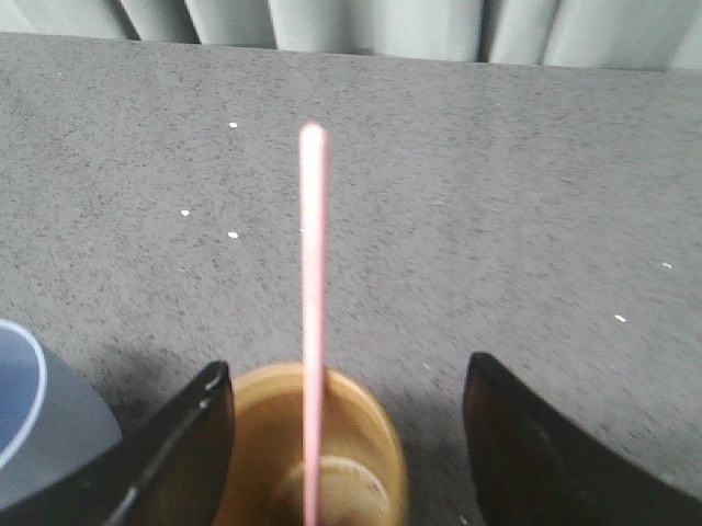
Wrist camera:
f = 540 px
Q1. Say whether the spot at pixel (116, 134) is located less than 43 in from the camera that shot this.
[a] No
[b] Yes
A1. b

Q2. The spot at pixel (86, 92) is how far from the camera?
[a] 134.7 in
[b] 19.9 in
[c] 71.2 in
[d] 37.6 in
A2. b

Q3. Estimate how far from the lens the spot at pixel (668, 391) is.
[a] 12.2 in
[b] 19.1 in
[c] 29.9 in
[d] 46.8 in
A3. a

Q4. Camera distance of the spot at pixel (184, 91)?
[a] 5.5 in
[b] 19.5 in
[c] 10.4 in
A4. b

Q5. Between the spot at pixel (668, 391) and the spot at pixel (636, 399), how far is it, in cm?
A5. 1.9 cm

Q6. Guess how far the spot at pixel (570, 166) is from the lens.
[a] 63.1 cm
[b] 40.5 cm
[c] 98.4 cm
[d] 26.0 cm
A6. b

